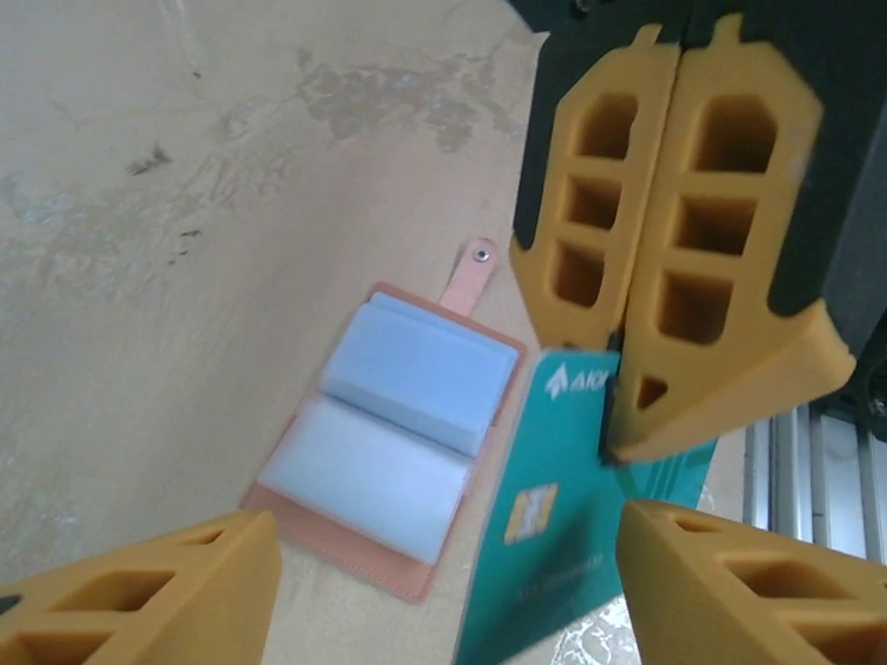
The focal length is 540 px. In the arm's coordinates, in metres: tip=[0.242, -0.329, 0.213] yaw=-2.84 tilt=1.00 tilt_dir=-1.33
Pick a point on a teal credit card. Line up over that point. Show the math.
Teal credit card: pixel (546, 571)
Where the gripper would land: (404, 606)
Gap right in the picture ≈ 0.018 m
Gap up in the picture ≈ -0.007 m, after correcting for the viewing angle (in raw pixels, the point is above the landing spot)
Picture right, in the arm's axes = (cos(yaw), sin(yaw)) = (cos(-2.84), sin(-2.84)) = (-0.955, -0.297)
Picture up, in the arm's axes = (-sin(yaw), cos(yaw)) = (0.297, -0.955)
Move = gap right × picture right + gap up × picture up = 0.018 × (-0.955, -0.297) + (-0.007) × (0.297, -0.955) = (-0.019, 0.001) m
New position = tip + move = (0.242, -0.329) + (-0.019, 0.001) = (0.223, -0.328) m
Distance to move = √((-0.019)² + 0.001²) = 0.019 m
Lined up already (within 0.02 m)? 0.019 < 0.02, so yes
